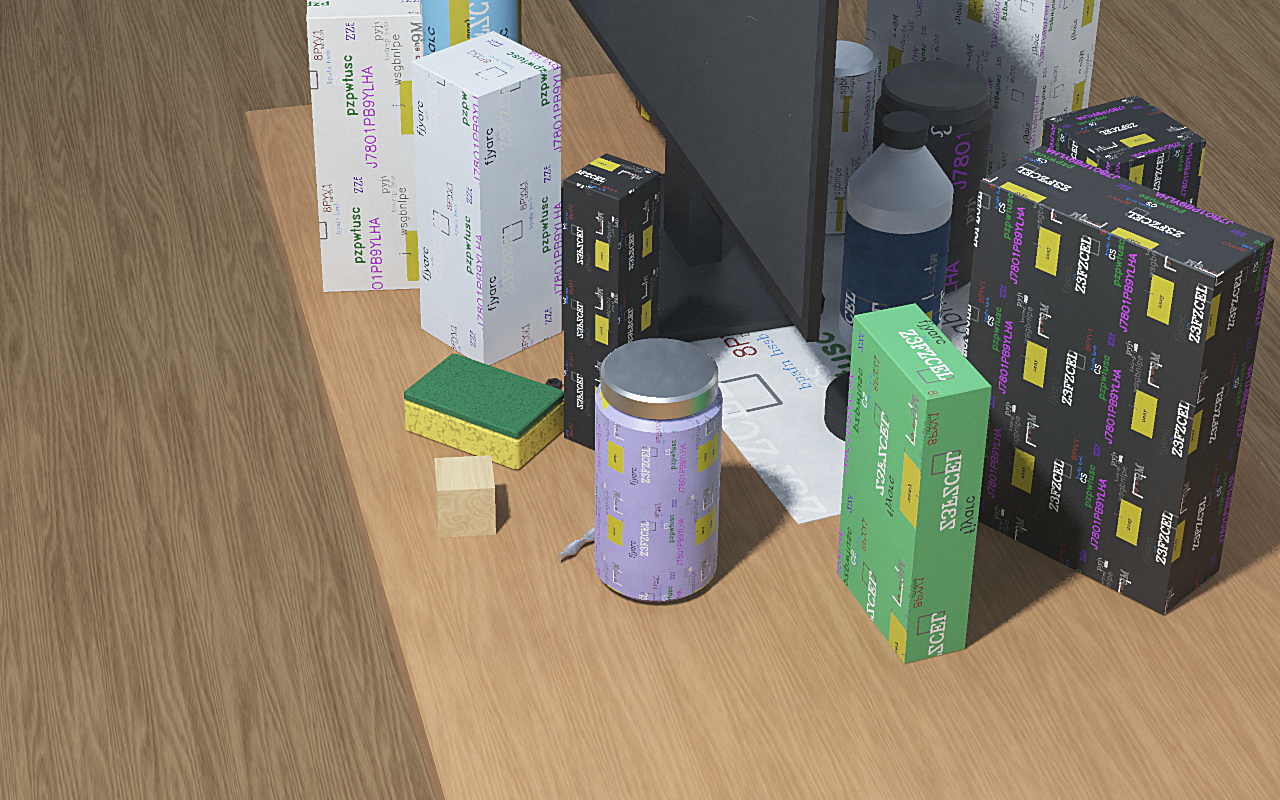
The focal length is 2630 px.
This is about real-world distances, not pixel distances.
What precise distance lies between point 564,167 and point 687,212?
0.192 meters

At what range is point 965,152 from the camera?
1.772 m

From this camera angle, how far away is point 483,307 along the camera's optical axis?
5.661ft

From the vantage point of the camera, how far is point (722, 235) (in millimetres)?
1884

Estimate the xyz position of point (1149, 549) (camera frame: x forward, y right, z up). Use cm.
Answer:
(152.1, 29.5, -8.7)

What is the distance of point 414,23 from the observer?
172.5 centimetres

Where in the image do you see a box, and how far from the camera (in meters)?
(606, 276), 1.595 meters

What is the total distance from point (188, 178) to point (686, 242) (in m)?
1.637

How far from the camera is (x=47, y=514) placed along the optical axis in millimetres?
2736

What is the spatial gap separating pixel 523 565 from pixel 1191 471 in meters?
0.395

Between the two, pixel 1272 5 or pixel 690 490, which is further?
pixel 1272 5

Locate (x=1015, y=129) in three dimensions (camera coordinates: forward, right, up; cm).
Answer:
(182.4, 26.1, 18.8)

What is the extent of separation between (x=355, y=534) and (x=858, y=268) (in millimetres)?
1087

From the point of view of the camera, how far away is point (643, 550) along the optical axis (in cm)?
151.3

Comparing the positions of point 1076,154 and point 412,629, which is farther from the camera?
point 1076,154

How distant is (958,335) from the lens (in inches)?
70.58

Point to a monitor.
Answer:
(732, 153)

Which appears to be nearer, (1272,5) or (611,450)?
(611,450)

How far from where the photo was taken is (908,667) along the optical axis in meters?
1.493
